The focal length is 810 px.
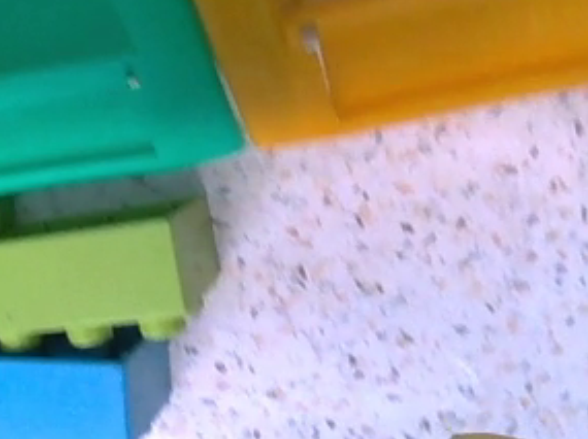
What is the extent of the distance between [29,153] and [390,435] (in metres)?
0.100

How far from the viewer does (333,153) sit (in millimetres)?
177

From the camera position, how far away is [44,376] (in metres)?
0.160

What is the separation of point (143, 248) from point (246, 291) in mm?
38

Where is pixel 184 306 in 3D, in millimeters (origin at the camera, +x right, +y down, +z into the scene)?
(-21, 17, 154)

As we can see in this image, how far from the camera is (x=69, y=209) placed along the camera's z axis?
0.186 meters

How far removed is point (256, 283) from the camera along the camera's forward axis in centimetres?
18.3

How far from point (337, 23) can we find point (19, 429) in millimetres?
104

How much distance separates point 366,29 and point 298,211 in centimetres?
6.0

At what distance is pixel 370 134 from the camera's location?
0.575ft

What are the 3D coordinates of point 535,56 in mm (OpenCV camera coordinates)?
(38, -26, 135)

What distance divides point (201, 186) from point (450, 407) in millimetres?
72

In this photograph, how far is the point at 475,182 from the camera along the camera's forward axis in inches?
6.86

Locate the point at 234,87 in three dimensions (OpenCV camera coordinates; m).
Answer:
(-0.010, -0.021, 0.129)

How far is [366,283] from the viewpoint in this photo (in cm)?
18.0

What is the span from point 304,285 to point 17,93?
0.078 metres

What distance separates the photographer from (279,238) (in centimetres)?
18.1

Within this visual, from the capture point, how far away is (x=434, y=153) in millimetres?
174

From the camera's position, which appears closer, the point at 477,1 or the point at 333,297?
the point at 477,1

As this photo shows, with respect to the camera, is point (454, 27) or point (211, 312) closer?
point (454, 27)

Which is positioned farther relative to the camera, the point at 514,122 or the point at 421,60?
the point at 514,122

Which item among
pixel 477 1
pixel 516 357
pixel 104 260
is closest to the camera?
pixel 477 1

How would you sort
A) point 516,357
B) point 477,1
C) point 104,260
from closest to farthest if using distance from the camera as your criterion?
1. point 477,1
2. point 104,260
3. point 516,357
